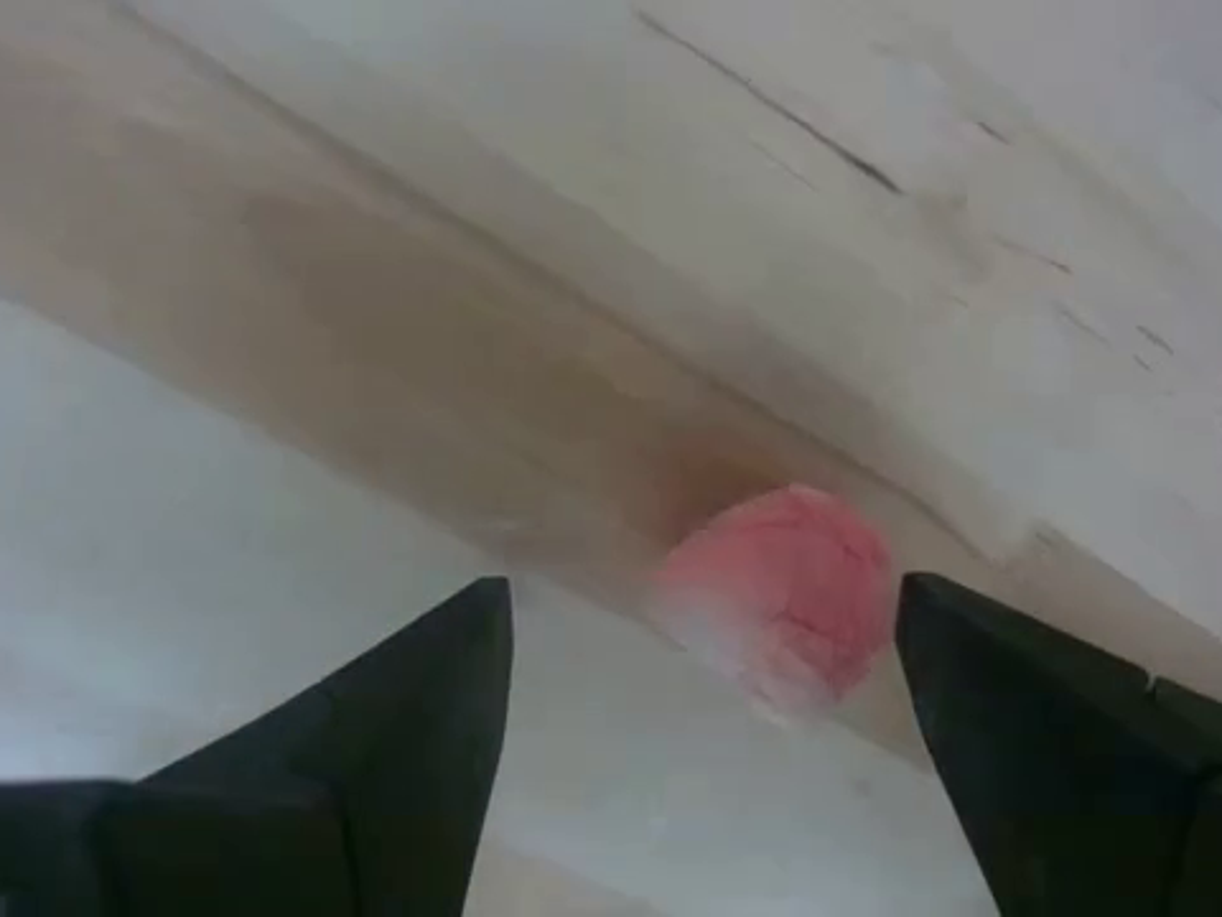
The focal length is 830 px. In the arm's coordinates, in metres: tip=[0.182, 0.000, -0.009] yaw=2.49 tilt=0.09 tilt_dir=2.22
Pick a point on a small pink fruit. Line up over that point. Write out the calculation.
Small pink fruit: pixel (782, 592)
Spot straight below the gripper: (710, 605)
Offset right in the picture: about 0.007 m
Offset up in the picture: about 0.007 m
Picture right, in the arm's axes = (cos(yaw), sin(yaw)) = (cos(2.49), sin(2.49)) = (-0.795, 0.606)
Picture up, in the arm's axes = (-sin(yaw), cos(yaw)) = (-0.606, -0.795)
Move = offset right * picture right + offset up * picture up = 0.007 * (-0.795, 0.606) + 0.007 * (-0.606, -0.795) = (-0.010, -0.001) m
Target = tip + move = (0.182, 0.000) + (-0.010, -0.001) = (0.172, -0.001) m
Distance to move = sqrt((-0.010)^2 + (-0.001)^2) = 0.010 m
Lined up before the move (within 0.02 m)? 0.010 < 0.02, so yes
